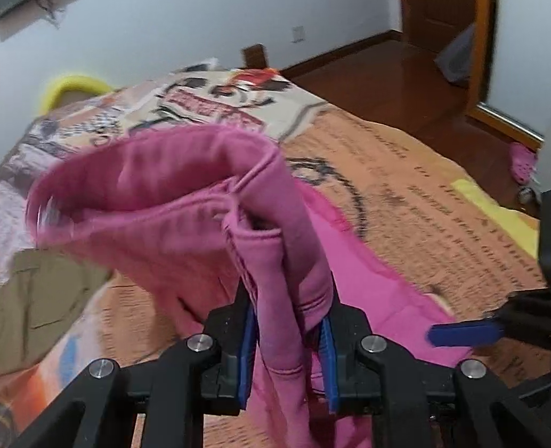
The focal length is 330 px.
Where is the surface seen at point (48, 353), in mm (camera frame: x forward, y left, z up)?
(335, 302, -179)

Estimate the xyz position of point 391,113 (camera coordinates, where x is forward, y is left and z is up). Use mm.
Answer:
(1421, -552, 517)

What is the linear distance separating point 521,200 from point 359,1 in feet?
5.383

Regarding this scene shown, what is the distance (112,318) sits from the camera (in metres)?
0.281

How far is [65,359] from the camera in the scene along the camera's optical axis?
0.962 ft

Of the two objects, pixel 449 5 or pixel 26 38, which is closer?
pixel 26 38

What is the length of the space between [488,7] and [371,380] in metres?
1.353

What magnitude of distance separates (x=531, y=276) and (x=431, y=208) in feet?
0.442

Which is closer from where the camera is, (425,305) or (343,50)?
(425,305)

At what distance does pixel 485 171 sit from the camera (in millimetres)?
1064

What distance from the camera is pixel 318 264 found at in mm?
97

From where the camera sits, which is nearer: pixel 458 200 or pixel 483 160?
pixel 458 200

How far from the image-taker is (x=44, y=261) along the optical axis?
1.420 ft

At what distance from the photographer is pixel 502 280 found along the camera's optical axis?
247 mm

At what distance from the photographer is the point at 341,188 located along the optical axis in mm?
378

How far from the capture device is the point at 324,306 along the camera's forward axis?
99 mm

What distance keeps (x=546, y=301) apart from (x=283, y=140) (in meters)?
0.399

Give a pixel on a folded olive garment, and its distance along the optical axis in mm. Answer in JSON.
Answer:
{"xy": [31, 314], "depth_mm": 371}

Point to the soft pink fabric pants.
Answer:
[201, 218]
